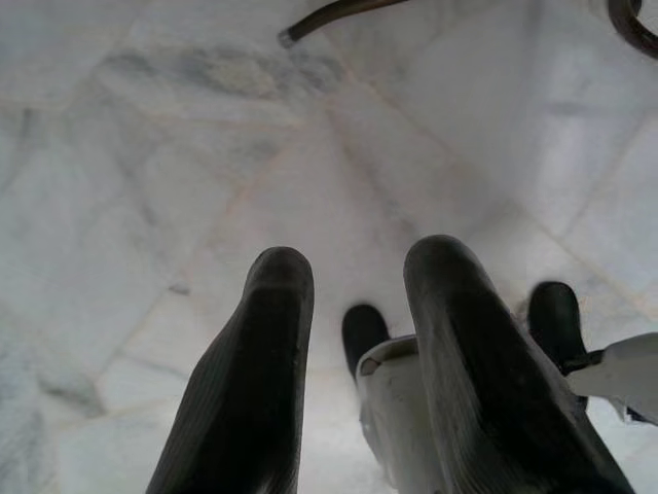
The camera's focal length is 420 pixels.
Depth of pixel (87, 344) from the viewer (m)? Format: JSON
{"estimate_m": 0.656}
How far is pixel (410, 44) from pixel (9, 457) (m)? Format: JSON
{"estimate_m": 0.898}
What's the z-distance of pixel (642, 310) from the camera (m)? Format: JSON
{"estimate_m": 0.620}
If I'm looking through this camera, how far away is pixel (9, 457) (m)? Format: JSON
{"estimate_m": 0.658}
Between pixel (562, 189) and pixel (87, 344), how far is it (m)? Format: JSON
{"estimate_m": 0.770}
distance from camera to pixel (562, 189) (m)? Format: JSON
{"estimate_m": 0.624}
